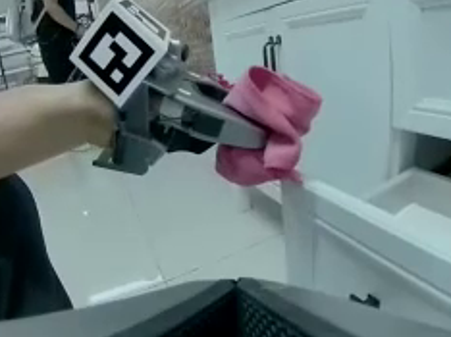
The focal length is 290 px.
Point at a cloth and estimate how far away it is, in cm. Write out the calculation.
Pixel: (270, 124)
Edges: (248, 185), (279, 74)
Span in pixels = sqrt((279 - 248)**2 + (185 - 74)**2) = 115 px
True span ~ 11.2 cm
Depth = focal length * true span / span in pixels = 290 * 11.2 / 115 = 28.2 cm
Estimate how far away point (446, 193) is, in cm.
37.4
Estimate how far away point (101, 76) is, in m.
0.228
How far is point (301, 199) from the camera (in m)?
0.304
